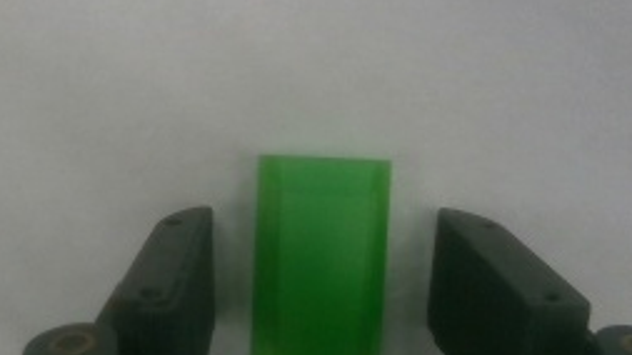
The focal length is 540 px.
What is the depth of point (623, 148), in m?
0.106
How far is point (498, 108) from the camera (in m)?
0.106
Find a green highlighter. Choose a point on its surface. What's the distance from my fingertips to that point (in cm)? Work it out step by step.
Where the fingertips would meet: pixel (316, 251), depth ≈ 11.2 cm
Green highlighter: pixel (323, 193), depth ≈ 9.4 cm
Ahead = object depth − fingertip depth = 9.4 − 11.2 = -1.8 cm
Right of the fingertips ≈ 0.0 cm
Down from the fingertips ≈ -1.1 cm
Distance = √(ahead² + right² + down²) = √((-1.8)² + 0.0² + (-1.1)²) = 2.1 cm
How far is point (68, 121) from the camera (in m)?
0.108
